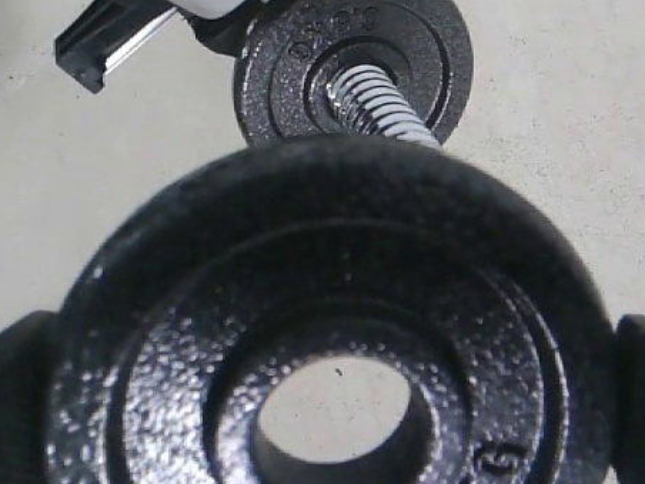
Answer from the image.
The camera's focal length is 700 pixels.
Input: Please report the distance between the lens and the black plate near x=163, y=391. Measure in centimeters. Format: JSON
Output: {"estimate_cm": 9.5}
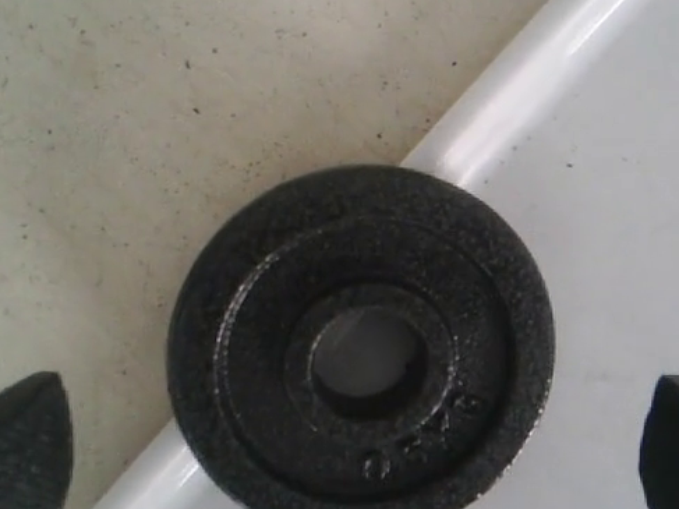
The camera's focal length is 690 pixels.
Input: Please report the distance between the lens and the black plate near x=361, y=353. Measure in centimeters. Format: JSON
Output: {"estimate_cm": 17.4}
